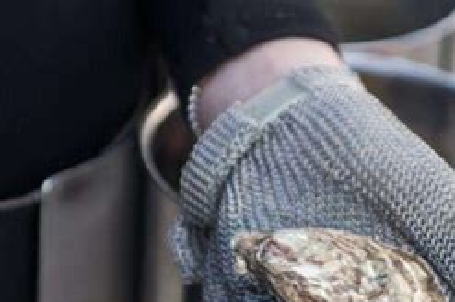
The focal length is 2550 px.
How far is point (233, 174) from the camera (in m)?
1.049
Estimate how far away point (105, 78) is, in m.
1.102
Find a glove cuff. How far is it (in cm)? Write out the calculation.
Position in the image: (245, 135)
Opposite edges: (181, 197), (332, 67)
Span in pixels = sqrt((332 - 181)^2 + (197 - 67)^2) = 199 px
True span: about 8.3 cm
Distance from the camera = focal length * true span / span in pixels = 2550 * 8.3 / 199 = 106.4 cm
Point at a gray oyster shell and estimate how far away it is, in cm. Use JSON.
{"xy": [356, 299], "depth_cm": 98.5}
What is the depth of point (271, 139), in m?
1.051
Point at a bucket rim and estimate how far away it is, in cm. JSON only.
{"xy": [393, 72], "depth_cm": 130.6}
